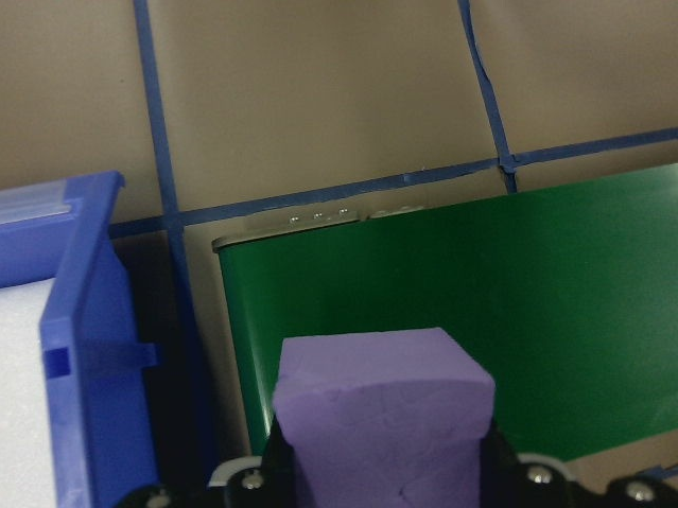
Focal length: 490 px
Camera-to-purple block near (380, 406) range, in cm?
12.7
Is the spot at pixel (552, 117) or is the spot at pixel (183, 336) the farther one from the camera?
spot at pixel (552, 117)
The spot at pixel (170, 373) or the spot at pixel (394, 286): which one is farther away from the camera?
spot at pixel (170, 373)
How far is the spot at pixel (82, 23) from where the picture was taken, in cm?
35.0
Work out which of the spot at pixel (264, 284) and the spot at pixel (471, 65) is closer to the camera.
spot at pixel (264, 284)
